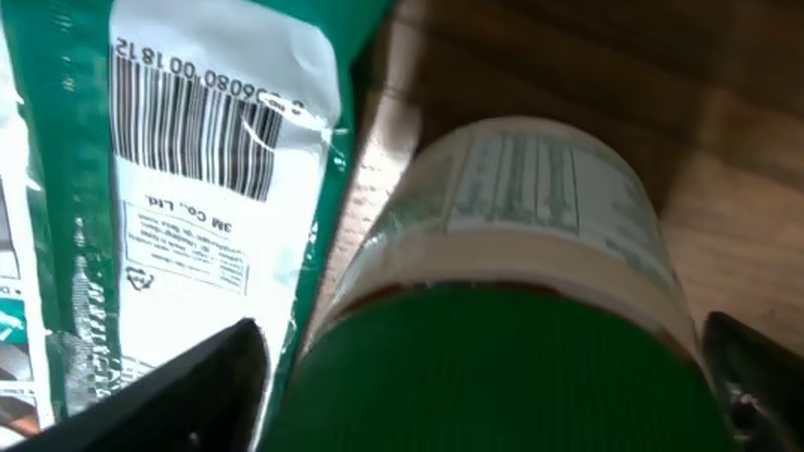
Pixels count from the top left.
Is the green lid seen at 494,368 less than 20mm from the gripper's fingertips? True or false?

false

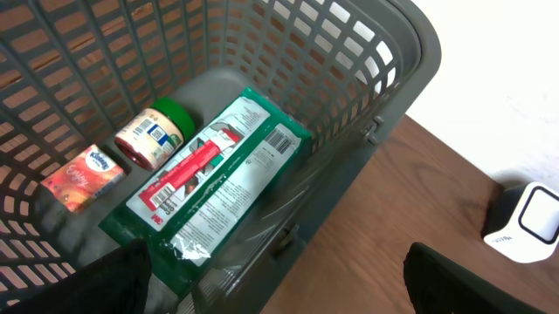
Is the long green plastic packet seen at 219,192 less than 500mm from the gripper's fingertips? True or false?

true

